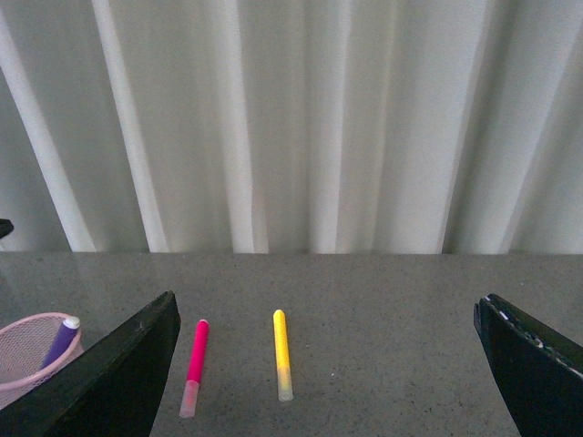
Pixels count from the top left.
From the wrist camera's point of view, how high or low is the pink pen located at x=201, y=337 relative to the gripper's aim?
11.4 inches down.
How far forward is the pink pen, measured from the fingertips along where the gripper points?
9.9 inches.
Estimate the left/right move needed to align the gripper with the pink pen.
4.9 inches to the left.
